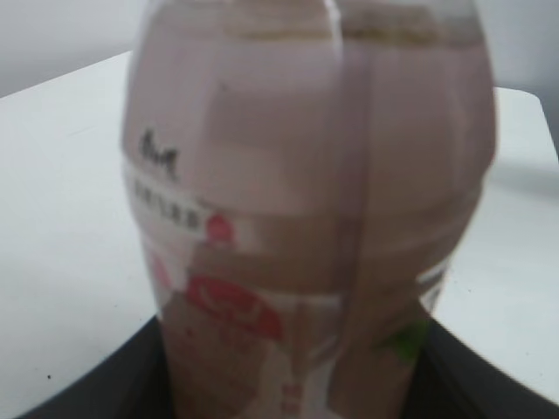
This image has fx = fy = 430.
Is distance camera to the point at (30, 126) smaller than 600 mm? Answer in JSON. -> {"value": true}
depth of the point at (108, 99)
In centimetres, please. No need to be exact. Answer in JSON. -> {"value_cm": 39}
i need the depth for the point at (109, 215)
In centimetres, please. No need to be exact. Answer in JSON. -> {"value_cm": 27}
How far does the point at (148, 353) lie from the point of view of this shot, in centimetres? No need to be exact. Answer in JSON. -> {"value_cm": 8}
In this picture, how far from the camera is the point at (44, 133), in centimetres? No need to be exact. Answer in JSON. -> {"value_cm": 33}
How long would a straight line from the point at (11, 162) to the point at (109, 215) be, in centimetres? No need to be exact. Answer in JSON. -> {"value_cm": 9}
